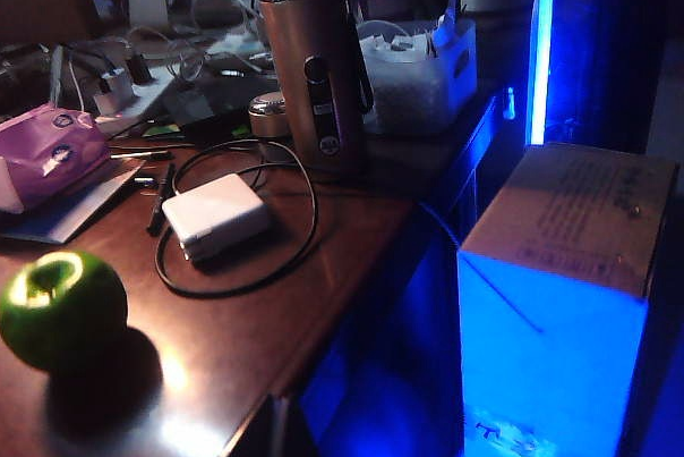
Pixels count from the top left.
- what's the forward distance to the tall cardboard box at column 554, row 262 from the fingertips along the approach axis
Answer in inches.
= 7.9
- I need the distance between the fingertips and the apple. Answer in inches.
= 11.2
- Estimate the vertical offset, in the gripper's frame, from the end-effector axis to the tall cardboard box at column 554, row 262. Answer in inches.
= down 4.8
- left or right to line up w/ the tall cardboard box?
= right
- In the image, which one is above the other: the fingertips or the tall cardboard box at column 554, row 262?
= the tall cardboard box at column 554, row 262
